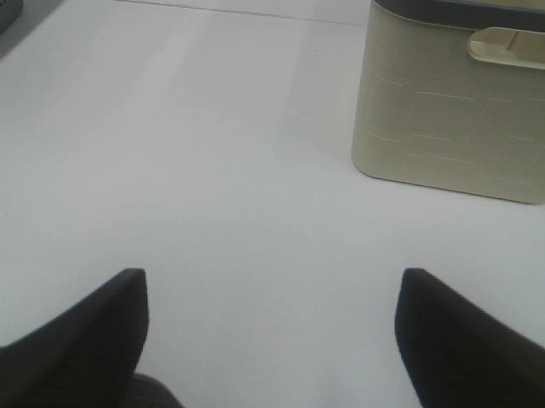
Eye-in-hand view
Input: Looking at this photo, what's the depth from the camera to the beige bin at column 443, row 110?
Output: 37.0 cm
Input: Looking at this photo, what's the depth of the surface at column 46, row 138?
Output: 49.6 cm
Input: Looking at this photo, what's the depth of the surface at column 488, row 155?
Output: 39.9 cm
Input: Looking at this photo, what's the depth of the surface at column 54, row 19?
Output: 65.6 cm
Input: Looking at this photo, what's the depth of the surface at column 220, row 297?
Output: 37.7 cm
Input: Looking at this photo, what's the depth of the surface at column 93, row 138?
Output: 49.8 cm
